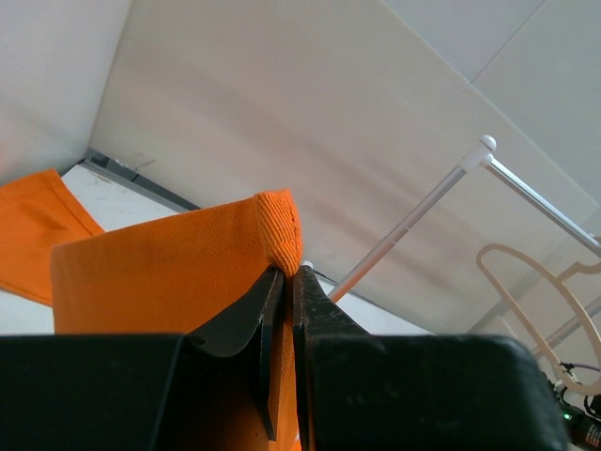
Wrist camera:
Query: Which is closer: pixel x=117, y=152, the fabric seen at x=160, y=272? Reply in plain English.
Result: The nearer one is the fabric seen at x=160, y=272.
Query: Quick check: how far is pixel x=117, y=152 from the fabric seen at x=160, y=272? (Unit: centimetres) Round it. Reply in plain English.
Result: That's roughly 72 centimeters.
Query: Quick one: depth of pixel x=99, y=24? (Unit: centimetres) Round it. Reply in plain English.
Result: Close to 57 centimeters.
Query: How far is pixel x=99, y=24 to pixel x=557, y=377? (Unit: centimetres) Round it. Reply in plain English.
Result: About 103 centimeters apart.
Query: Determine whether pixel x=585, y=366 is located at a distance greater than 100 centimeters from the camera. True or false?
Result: False
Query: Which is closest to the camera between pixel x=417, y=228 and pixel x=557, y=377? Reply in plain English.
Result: Pixel x=557, y=377 is the nearer one.
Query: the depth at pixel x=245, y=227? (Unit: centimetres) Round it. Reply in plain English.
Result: I'd estimate 15 centimeters.
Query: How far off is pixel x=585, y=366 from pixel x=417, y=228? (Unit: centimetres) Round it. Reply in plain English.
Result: Around 44 centimeters.
